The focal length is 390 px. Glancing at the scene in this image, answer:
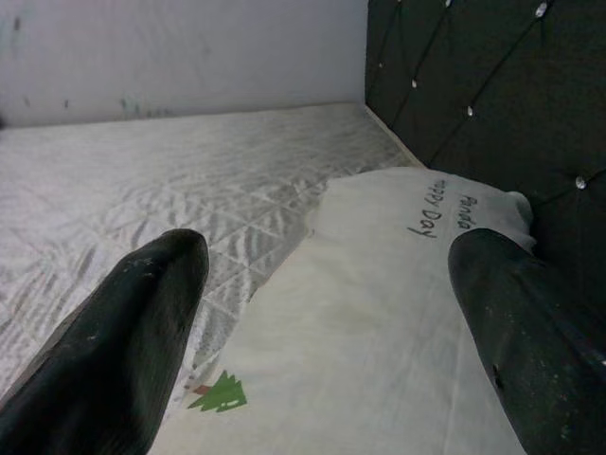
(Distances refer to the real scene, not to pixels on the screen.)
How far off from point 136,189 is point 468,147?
69.7 cm

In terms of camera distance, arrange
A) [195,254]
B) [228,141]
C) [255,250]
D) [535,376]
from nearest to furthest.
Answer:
1. [535,376]
2. [195,254]
3. [255,250]
4. [228,141]

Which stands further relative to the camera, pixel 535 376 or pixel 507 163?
pixel 507 163

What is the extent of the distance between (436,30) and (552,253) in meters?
0.51

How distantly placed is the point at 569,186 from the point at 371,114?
79.5 cm

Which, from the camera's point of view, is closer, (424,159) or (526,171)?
(526,171)

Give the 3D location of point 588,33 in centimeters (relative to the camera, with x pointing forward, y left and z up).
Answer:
(44.0, -31.9, 21.7)

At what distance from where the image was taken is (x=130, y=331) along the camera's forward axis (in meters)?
0.06

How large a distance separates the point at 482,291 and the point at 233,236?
25.52 inches

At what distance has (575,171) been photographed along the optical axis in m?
0.48

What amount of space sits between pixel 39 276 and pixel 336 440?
595 millimetres

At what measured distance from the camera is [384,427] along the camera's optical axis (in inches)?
10.00

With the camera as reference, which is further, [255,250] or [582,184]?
[255,250]

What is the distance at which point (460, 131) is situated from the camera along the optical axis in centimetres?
72.4

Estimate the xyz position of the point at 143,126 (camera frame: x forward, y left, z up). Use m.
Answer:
(1.215, 0.506, 0.311)

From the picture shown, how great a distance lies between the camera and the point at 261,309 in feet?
1.29

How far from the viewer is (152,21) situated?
3.779 feet

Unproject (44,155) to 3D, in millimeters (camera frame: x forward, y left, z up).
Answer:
(1045, 704, 189)

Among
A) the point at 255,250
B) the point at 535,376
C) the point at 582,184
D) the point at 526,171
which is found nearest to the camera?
the point at 535,376

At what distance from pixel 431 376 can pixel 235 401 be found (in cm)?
14.5

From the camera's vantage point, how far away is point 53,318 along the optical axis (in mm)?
554

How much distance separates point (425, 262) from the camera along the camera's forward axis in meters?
0.37

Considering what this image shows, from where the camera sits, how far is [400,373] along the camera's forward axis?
11.02 inches
